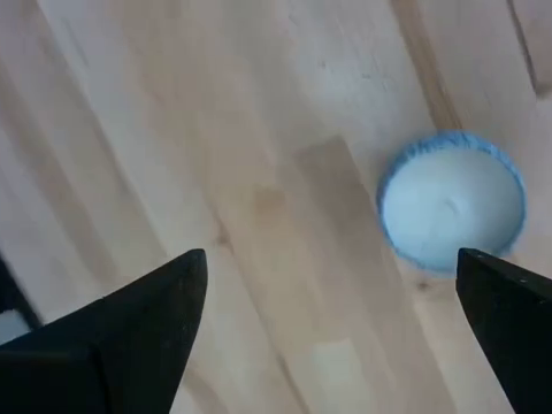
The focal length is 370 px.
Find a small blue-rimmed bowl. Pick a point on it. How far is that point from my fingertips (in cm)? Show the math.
Where the fingertips would meet: pixel (341, 267), depth ≈ 10.9 cm
Small blue-rimmed bowl: pixel (452, 215), depth ≈ 16.2 cm
Ahead = object depth − fingertip depth = 16.2 − 10.9 = 5.3 cm
Right of the fingertips ≈ 5.4 cm
Down from the fingertips ≈ -1.3 cm
Straight-line distance = √(ahead² + right² + down²) = √(5.3² + 5.4² + (-1.3)²) = 7.7 cm
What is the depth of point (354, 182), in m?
0.196
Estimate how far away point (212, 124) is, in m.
0.208
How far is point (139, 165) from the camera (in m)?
0.227
